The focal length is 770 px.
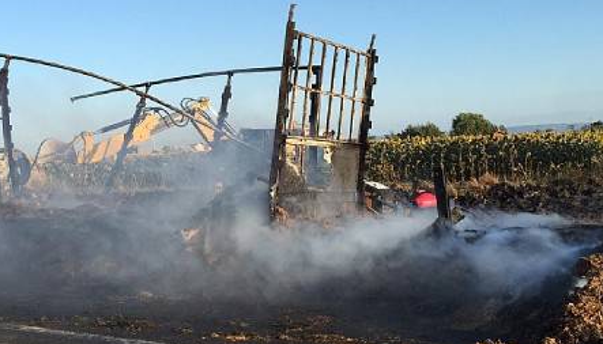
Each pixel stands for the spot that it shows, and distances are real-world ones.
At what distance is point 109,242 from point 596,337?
330 inches

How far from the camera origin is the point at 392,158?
25289mm

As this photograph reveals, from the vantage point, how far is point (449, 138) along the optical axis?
26148 mm

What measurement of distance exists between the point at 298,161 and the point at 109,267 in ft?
10.8

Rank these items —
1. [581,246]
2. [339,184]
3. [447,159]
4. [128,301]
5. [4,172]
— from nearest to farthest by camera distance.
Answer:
[581,246]
[128,301]
[339,184]
[4,172]
[447,159]

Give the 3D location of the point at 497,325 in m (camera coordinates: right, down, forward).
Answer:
(1.81, 1.42, 7.09)

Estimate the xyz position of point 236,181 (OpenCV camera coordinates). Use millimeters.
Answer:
(-1083, 159, 12801)

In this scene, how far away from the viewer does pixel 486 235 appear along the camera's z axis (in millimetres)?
8530

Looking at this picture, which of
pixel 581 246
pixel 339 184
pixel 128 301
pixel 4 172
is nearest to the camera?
pixel 581 246

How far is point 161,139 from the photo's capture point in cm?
2288

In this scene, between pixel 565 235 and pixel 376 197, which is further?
pixel 376 197

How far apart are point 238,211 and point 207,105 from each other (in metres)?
5.36

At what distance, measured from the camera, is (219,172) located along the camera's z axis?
15.2 m

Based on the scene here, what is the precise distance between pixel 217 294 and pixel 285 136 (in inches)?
89.1

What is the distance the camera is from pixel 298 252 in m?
10.1

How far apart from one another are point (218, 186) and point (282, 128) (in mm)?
4302

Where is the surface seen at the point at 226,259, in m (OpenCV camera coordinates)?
(-1.02, 1.19, 10.53)

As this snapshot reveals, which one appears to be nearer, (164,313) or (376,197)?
(164,313)

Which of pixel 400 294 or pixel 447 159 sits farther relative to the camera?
pixel 447 159

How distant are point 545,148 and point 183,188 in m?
10.8

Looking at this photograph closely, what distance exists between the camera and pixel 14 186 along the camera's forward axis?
1661cm

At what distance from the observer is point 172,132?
68.8 ft

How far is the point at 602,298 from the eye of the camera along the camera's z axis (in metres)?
6.39
